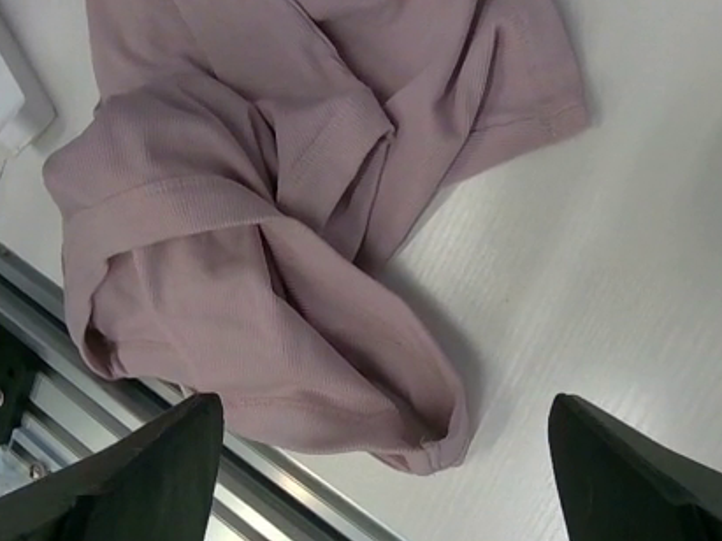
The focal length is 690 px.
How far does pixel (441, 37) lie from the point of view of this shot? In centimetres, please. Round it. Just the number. 30
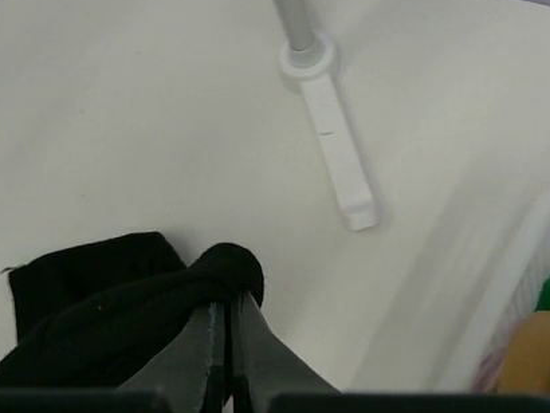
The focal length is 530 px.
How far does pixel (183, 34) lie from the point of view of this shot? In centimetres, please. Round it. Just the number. 60
